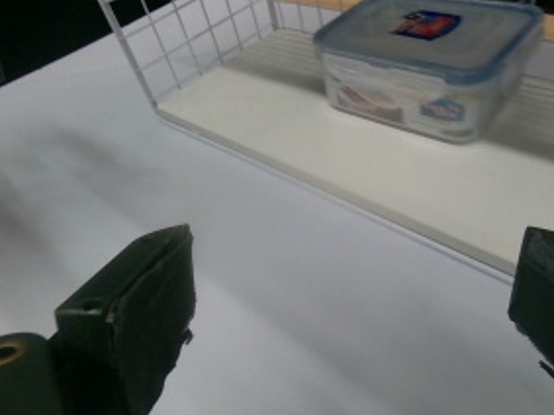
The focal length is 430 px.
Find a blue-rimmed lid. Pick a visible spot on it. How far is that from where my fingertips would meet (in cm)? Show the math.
Where the fingertips would meet: pixel (344, 257), depth ≈ 11.2 cm
Blue-rimmed lid: pixel (441, 36), depth ≈ 24.8 cm
Ahead = object depth - fingertip depth = 24.8 - 11.2 = 13.6 cm
Right of the fingertips ≈ 6.8 cm
Down from the fingertips ≈ -12.2 cm
Distance = sqrt(ahead^2 + right^2 + down^2) = sqrt(13.6^2 + 6.8^2 + (-12.2)^2) = 19.5 cm
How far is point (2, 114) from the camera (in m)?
0.43
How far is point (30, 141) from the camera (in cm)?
38.1
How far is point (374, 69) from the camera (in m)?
0.25
